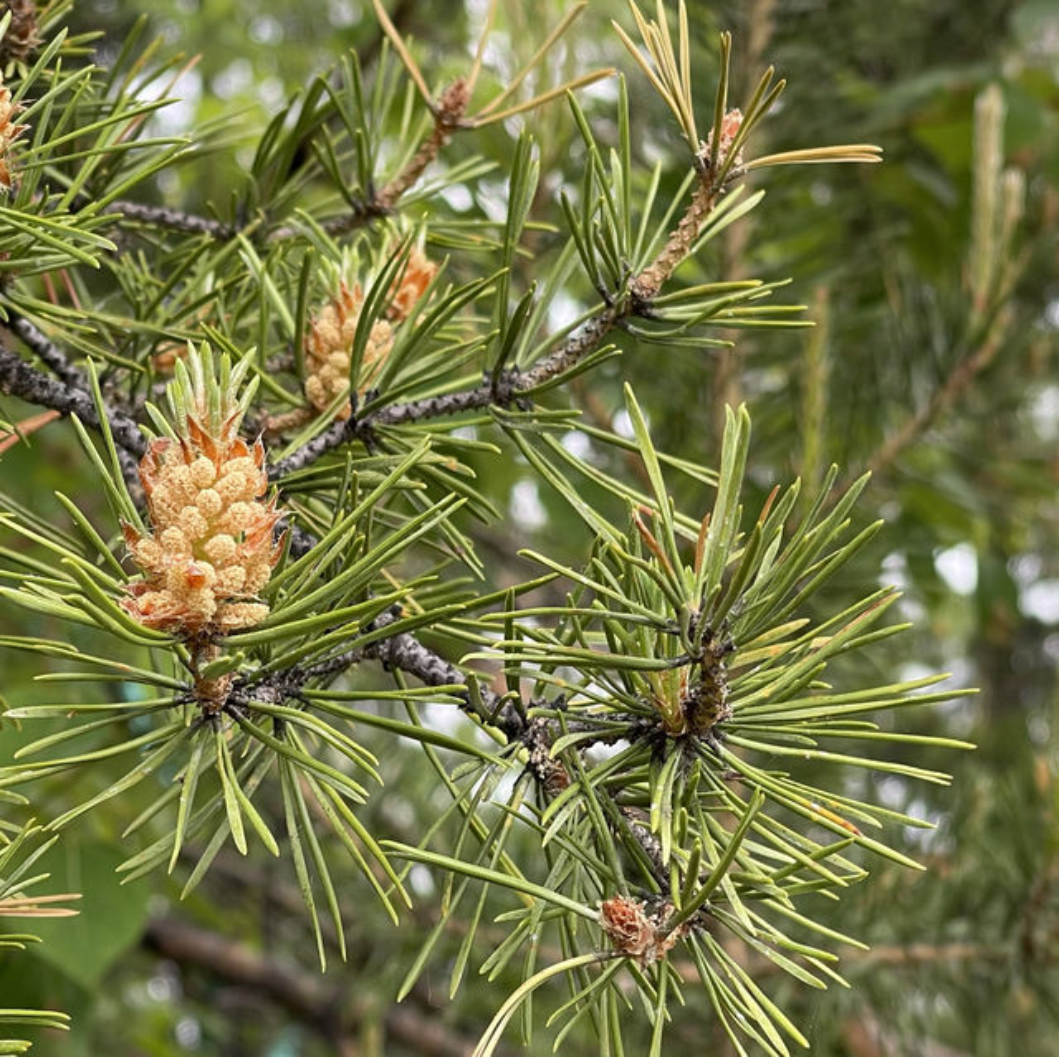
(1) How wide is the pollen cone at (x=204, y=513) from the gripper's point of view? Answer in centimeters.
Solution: 2
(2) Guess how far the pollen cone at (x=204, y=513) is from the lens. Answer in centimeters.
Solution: 28
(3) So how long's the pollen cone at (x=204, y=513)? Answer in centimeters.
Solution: 4
